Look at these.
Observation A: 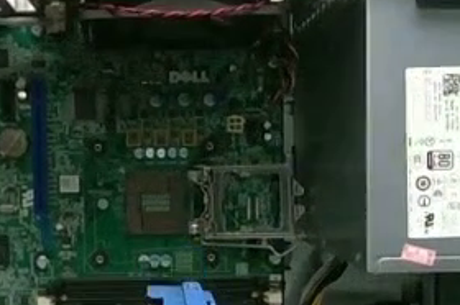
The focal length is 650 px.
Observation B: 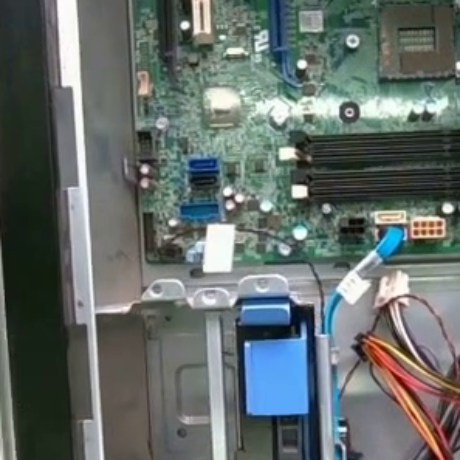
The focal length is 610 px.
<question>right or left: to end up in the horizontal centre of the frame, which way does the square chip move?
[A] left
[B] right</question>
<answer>[A]</answer>
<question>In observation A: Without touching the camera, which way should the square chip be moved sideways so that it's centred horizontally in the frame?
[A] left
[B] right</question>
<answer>[B]</answer>
